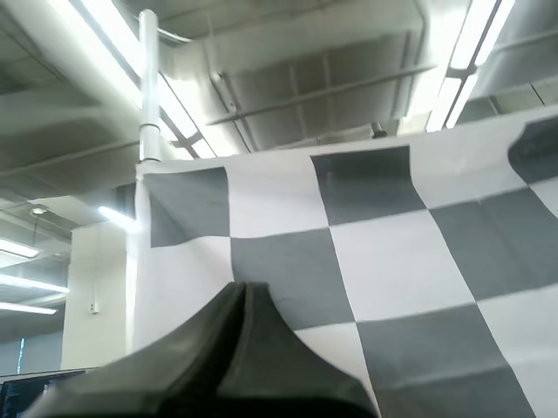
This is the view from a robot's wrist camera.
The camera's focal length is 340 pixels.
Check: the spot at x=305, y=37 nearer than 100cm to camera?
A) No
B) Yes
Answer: A) No
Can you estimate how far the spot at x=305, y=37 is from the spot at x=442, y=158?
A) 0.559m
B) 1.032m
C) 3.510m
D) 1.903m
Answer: D) 1.903m
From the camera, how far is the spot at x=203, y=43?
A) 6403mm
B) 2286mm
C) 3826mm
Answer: B) 2286mm
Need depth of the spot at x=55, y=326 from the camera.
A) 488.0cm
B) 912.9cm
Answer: A) 488.0cm
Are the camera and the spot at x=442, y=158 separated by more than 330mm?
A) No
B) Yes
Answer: B) Yes
